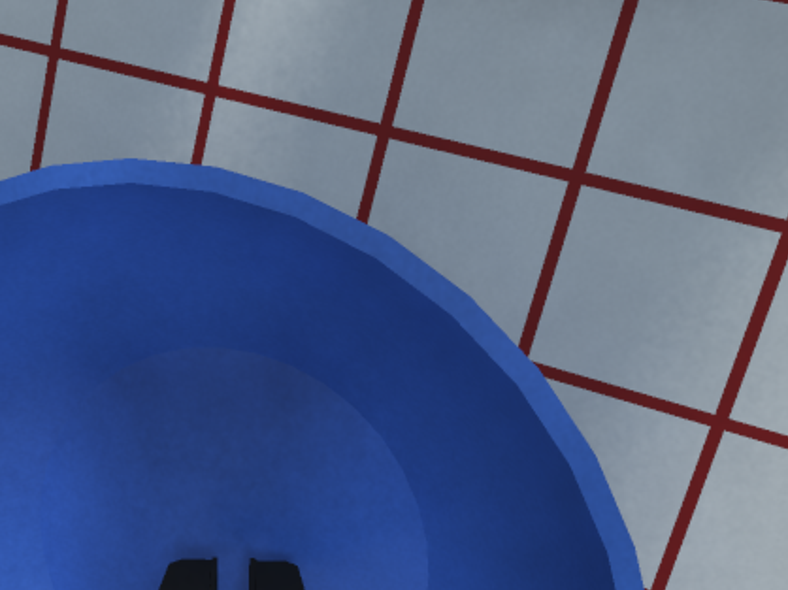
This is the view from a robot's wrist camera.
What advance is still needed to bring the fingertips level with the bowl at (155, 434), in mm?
Roughly 17 millimeters.
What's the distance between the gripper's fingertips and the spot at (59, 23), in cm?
I estimate 9.3 centimeters.
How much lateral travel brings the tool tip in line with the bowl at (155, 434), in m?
Should be 0.013 meters left.
